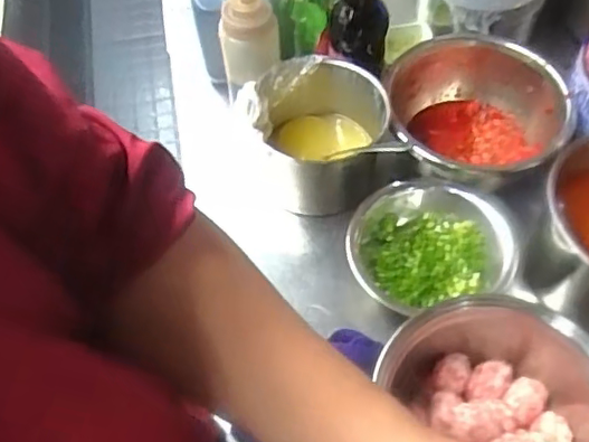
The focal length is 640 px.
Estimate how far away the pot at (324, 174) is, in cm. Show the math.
Edges: (311, 55), (311, 218)
Real span ≈ 18.7 cm
Span in the image = 218 − 55 = 163 px
Depth = focal length × real span / span in the image = 640 × 18.7 / 163 = 73.4 cm
